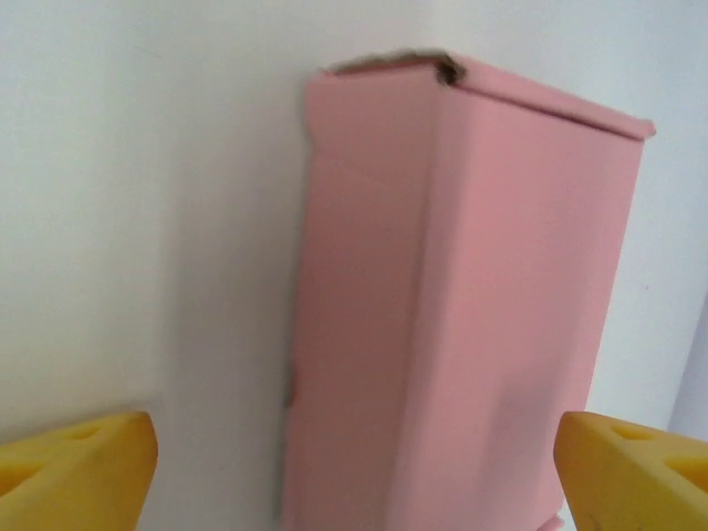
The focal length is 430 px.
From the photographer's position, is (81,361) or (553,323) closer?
(81,361)

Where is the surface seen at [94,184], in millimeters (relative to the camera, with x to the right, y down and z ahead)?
(-49, -15, 81)

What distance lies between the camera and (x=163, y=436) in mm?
101

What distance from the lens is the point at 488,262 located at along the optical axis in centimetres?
8.6

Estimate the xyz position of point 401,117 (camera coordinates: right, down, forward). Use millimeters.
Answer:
(8, -27, 80)

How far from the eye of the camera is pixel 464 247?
0.263 feet

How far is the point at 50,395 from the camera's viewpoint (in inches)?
3.30

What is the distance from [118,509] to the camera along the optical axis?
80 mm

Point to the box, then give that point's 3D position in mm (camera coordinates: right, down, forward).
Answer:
(465,310), at (21, 9, 85)

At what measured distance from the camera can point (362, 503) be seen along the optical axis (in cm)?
9.8

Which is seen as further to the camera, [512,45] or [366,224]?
[512,45]

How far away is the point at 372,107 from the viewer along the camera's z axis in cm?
8.6

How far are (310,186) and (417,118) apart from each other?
0.120 ft

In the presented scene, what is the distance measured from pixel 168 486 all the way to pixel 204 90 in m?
0.09

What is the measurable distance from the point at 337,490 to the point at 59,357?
69 millimetres

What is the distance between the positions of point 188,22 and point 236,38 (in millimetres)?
10

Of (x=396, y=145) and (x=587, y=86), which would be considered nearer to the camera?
(x=396, y=145)

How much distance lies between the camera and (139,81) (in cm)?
8.1
